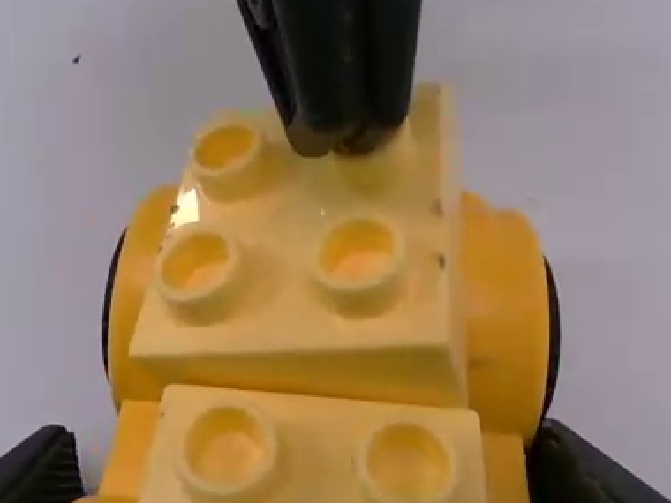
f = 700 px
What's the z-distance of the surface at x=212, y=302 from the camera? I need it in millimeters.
73 mm
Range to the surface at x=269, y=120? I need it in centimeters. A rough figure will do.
9 cm
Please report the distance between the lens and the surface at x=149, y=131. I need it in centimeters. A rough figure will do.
15 cm
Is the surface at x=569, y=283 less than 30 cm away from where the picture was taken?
yes
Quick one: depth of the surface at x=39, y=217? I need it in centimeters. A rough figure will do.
13 cm
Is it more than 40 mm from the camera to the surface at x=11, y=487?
yes
